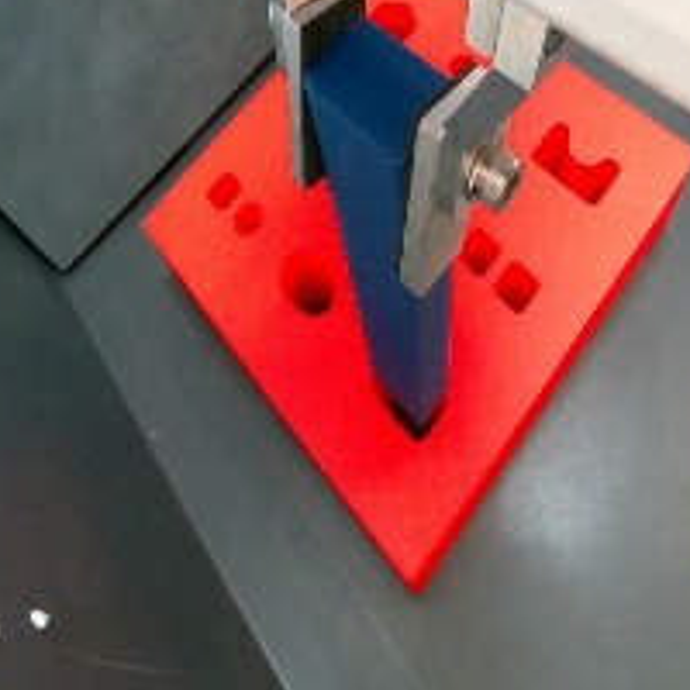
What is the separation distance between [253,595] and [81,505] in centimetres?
9.8

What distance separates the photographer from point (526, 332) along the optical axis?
0.883ft

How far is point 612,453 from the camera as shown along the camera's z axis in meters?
0.291

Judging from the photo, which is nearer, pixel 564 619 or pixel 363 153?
pixel 363 153

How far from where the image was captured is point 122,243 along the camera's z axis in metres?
0.396

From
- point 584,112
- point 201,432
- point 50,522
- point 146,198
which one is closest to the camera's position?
point 50,522

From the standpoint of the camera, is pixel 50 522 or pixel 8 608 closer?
pixel 8 608

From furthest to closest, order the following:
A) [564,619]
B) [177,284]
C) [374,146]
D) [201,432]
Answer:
1. [177,284]
2. [201,432]
3. [564,619]
4. [374,146]

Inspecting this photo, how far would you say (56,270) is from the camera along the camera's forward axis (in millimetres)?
399

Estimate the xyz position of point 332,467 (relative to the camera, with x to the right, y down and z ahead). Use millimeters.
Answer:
(-6, 44, 265)

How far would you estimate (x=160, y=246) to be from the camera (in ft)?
1.072

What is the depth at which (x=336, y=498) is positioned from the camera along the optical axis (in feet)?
1.014

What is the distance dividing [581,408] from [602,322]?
0.042 metres

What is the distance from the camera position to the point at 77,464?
27.7 cm

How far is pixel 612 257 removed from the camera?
274 millimetres

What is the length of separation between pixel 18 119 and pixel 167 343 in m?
0.157

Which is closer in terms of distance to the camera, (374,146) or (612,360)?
(374,146)

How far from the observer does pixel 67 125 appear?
0.375 meters

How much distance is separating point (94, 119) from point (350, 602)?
304 millimetres

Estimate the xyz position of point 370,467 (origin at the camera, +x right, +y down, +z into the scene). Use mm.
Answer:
(12, 44, 262)

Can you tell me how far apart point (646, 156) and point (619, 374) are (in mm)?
90

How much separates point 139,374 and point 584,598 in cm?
28.1

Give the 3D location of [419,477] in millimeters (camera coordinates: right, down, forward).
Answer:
(35, 47, 256)
